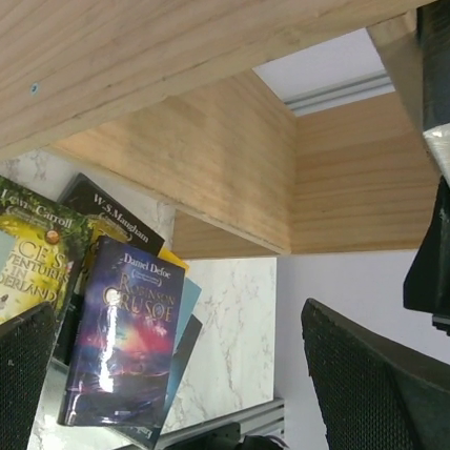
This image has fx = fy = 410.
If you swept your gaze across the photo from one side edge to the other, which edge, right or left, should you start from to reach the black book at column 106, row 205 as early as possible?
left
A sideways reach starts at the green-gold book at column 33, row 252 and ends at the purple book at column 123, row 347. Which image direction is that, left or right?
right
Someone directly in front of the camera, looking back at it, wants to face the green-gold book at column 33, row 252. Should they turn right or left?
right
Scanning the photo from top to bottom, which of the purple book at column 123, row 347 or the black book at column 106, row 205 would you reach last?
the purple book
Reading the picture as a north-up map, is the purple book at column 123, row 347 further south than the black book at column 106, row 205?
yes
